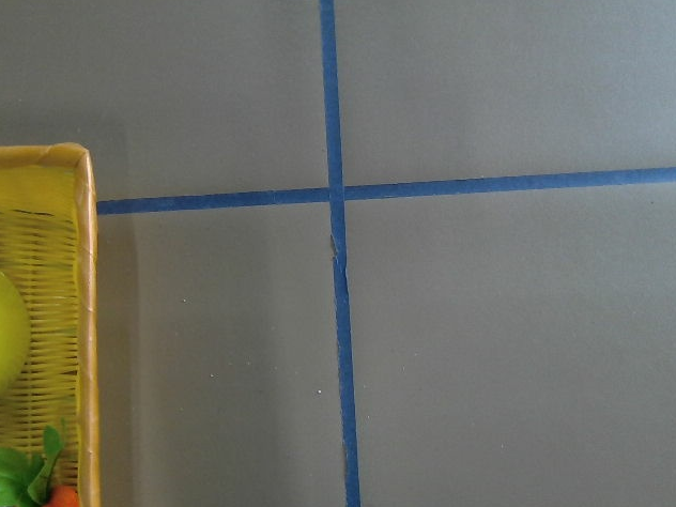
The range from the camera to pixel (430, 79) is 34.8 cm.
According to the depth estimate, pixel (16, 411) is 34.8 cm from the camera.
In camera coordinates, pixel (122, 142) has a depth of 35.0 cm.
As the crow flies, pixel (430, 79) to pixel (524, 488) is 30.0 cm.
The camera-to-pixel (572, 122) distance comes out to 34.9 cm.
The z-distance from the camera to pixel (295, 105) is 35.0 cm.
